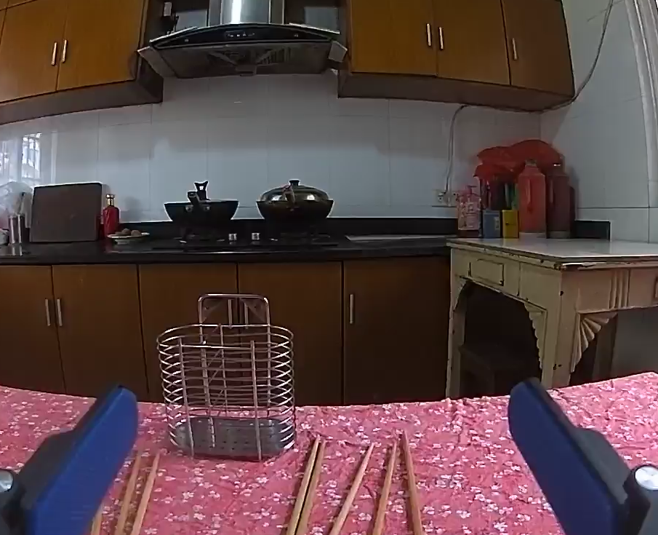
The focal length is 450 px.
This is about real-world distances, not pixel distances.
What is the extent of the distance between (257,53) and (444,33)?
780mm

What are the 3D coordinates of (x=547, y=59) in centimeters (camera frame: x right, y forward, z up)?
(99.3, 169.3, 93.7)

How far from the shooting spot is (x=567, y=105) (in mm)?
1807

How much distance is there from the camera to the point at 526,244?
1.13 metres

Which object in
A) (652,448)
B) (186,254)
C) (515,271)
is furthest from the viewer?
(186,254)

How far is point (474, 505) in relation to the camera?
13.26 inches

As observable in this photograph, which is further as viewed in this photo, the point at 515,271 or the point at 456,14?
the point at 456,14

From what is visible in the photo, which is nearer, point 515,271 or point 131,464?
point 131,464

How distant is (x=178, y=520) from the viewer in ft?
1.03

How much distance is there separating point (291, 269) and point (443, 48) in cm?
109.9

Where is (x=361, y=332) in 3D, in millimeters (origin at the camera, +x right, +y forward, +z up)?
(114, 1551, -226)

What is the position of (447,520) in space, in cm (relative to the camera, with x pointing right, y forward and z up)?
(9.9, 32.0, -21.0)

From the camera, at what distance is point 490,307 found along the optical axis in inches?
59.62

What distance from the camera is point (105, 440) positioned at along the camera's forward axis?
89mm

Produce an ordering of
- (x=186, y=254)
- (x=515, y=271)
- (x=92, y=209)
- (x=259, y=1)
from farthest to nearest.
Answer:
(x=92, y=209)
(x=259, y=1)
(x=186, y=254)
(x=515, y=271)

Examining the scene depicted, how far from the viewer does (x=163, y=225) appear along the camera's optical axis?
1.94 meters

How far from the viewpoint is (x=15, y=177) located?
6.152ft

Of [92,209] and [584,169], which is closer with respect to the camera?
[584,169]

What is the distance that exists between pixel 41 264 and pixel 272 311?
891mm

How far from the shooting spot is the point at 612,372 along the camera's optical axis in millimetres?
1540

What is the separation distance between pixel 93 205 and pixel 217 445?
1801 millimetres

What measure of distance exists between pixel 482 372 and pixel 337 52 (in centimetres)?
133.9

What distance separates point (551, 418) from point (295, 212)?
161.8 centimetres
